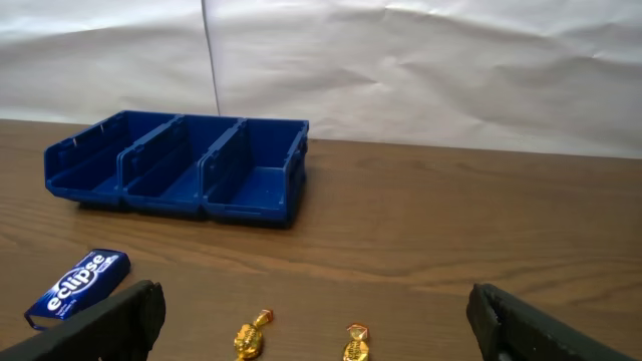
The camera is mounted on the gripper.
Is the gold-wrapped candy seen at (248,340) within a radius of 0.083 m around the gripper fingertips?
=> No.
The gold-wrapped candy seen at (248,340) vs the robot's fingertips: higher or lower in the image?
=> Lower.
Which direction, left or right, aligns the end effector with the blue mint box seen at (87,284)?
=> left
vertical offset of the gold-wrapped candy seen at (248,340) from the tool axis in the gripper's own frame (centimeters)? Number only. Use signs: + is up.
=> -15.6
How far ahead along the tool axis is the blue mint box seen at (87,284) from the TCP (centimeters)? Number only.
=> 13.3
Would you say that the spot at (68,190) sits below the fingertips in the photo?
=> No.
